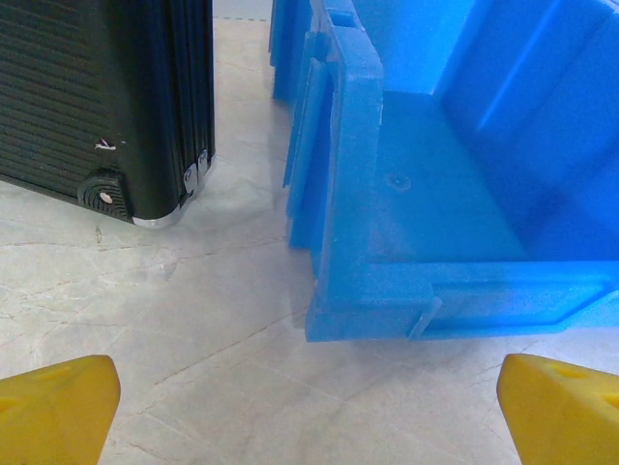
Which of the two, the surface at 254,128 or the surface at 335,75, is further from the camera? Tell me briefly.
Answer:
I think the surface at 254,128.
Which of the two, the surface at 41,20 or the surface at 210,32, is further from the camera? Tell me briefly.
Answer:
I think the surface at 210,32.
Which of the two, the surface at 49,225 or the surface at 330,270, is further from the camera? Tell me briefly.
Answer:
I think the surface at 49,225.
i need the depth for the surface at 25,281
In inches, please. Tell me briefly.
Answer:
The surface at 25,281 sits about 6.4 inches away.
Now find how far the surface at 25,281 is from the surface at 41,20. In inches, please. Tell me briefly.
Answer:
Around 4.3 inches, point to point.
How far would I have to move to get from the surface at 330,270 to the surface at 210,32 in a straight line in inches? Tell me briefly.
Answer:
The distance is about 4.3 inches.
